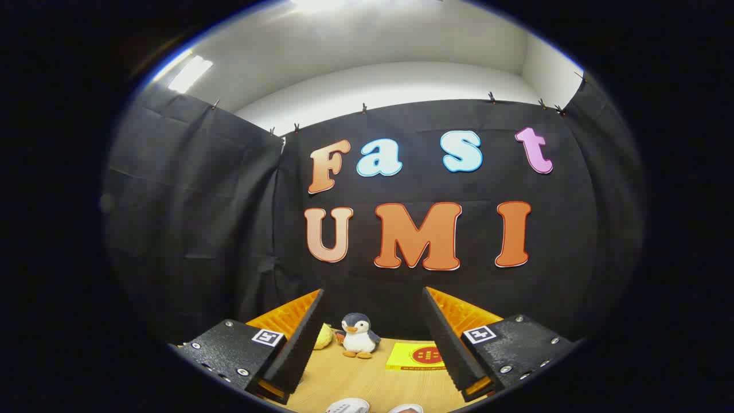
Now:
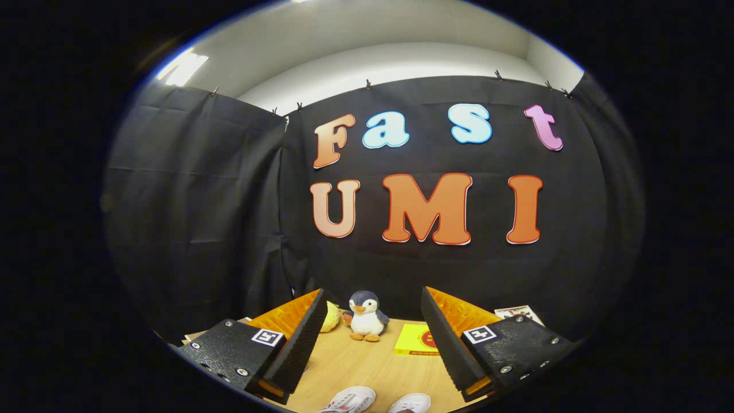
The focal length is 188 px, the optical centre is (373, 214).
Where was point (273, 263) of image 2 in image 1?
[266, 282]
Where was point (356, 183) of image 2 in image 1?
[350, 211]
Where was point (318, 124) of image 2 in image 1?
[314, 148]
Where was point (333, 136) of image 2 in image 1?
[328, 161]
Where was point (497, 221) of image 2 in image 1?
[486, 247]
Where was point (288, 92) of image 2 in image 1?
[285, 111]
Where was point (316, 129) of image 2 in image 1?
[312, 154]
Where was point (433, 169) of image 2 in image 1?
[424, 198]
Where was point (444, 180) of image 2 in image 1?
[435, 209]
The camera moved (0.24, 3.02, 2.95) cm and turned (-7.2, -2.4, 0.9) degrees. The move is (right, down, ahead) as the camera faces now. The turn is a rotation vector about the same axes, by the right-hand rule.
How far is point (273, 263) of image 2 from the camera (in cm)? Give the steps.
Match in image 1: (266, 282)
Lens distortion: too large to triangulate
Depth by eye ~ 100.6 cm
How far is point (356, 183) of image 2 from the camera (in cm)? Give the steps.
Match in image 1: (350, 211)
Lens distortion: small
Without the rotation = (350, 211) rotated by (7.2, 2.4, -0.9) degrees = (358, 188)
Disparity in y = 188 - 183 = 5 px, too small to triangulate
Depth by eye ~ 89.5 cm
